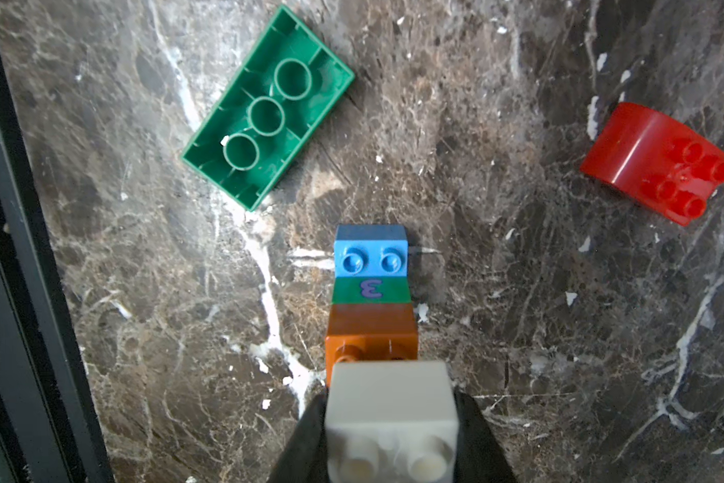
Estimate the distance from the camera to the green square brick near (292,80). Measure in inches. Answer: 5.0 inches.
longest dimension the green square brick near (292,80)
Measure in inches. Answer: 2.5 inches.
